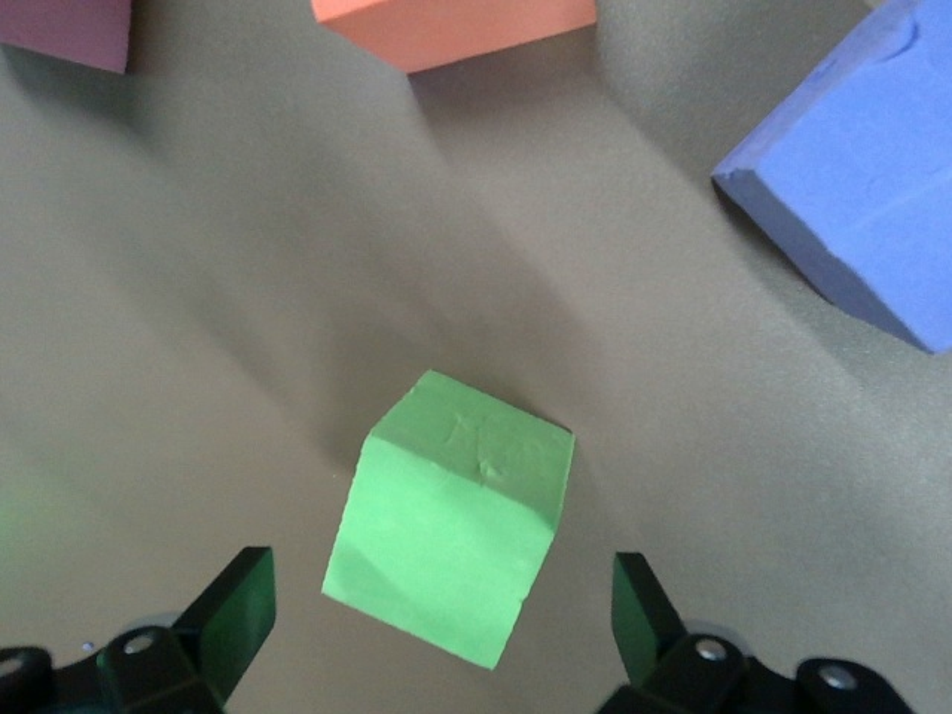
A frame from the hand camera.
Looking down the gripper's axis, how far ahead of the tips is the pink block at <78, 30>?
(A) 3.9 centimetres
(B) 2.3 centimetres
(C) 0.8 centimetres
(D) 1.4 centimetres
(A) 3.9 centimetres
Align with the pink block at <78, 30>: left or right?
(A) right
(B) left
(B) left
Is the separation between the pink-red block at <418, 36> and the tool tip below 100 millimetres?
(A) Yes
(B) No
(B) No
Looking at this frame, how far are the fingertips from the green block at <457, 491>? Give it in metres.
0.027 metres
